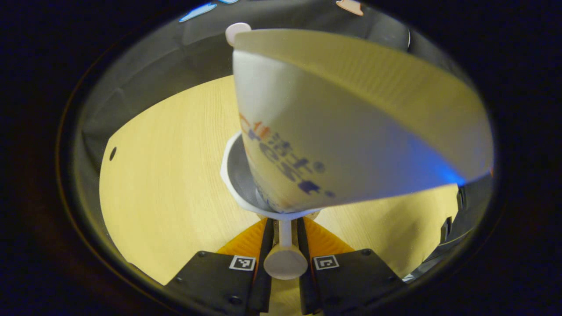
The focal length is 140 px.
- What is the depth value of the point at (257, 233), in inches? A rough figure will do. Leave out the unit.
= 4
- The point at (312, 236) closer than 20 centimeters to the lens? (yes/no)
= Yes.
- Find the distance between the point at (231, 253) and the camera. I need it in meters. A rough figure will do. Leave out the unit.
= 0.07
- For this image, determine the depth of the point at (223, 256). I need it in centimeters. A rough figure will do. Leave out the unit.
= 6
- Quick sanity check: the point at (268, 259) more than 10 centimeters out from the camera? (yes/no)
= No.
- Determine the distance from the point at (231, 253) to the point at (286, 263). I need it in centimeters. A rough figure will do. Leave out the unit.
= 4
